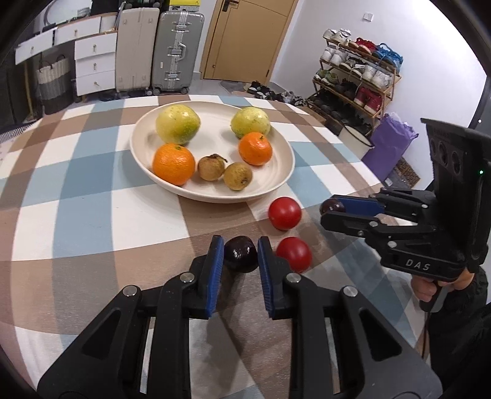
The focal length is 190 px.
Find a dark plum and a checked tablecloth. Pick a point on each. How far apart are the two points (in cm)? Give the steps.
Dark plum: pixel (240, 254), depth ≈ 12.3 cm
Checked tablecloth: pixel (92, 214), depth ≈ 13.1 cm
Offset in the image plane ≈ 13.5 cm
Depth offset = 13.1 − 12.3 = 0.8 cm
Total distance = √(offset in the image plane² + depth offset²) = √(13.5² + 0.8²) = 13.5 cm
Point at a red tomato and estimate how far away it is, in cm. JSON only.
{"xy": [293, 254], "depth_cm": 13.4}
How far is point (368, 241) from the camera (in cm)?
12.4
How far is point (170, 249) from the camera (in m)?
0.138
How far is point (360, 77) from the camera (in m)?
0.975
